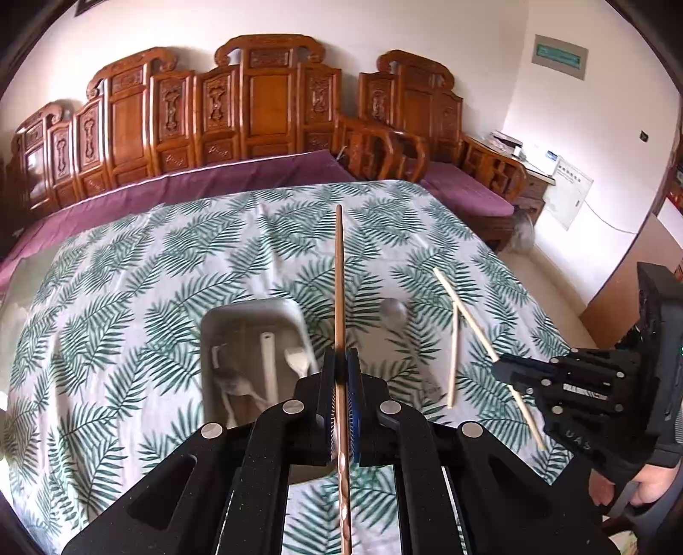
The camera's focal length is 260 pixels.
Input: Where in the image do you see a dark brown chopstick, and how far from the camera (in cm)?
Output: <340, 281>, 15 cm
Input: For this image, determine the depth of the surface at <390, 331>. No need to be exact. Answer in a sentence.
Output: It's 37 cm away.
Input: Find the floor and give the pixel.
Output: <535, 276>
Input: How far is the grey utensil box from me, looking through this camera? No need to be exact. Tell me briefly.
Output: Roughly 30 cm from the viewpoint.
